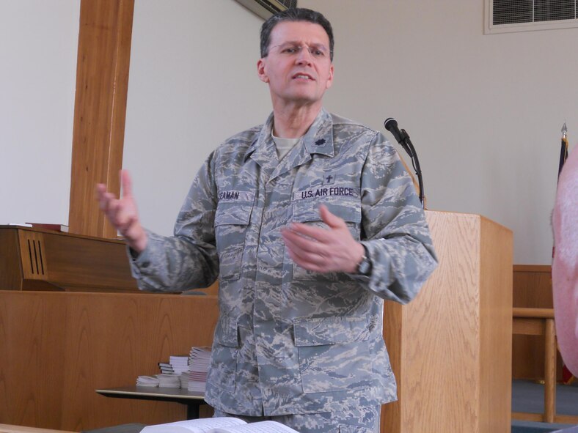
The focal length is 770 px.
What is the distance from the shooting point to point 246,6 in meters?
6.61

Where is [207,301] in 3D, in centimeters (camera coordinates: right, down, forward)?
(-31, 32, 290)

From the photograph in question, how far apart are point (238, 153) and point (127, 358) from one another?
5.23 feet

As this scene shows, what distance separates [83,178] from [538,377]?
4.24m

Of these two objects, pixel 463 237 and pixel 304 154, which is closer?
pixel 304 154

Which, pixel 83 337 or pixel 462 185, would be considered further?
pixel 462 185

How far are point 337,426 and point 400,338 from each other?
110 cm

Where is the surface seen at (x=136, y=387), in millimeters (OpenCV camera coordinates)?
(-542, 609, 2734)

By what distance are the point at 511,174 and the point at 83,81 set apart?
158 inches

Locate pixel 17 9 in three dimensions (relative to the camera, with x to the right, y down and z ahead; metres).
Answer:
(-1.53, -1.16, 4.32)

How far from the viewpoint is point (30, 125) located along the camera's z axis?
14.5 ft

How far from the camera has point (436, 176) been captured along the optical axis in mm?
7215

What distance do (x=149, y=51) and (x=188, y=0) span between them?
0.69m

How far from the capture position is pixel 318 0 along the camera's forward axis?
7863 mm

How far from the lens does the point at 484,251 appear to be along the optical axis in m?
2.77

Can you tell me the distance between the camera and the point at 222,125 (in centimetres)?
632

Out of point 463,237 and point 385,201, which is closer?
point 385,201

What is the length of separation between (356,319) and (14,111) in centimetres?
339

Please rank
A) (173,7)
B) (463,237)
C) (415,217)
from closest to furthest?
(415,217), (463,237), (173,7)

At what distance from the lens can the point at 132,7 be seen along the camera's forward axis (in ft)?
16.7

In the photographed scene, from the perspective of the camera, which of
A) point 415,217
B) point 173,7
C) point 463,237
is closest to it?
point 415,217

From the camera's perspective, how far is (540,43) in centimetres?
705

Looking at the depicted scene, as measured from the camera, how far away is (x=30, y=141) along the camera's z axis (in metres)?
4.43
